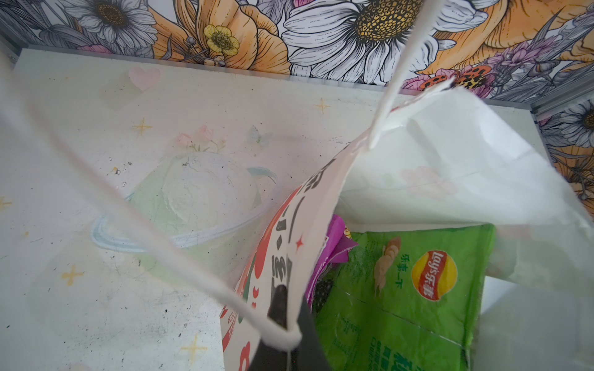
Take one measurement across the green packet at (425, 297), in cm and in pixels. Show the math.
True size ≈ 15.8 cm
Opposite edges: (327, 297), (481, 297)
Apparent size = 481 - 327 = 154 px
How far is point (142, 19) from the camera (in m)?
0.341
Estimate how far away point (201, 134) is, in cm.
36.5
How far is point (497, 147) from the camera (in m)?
0.104
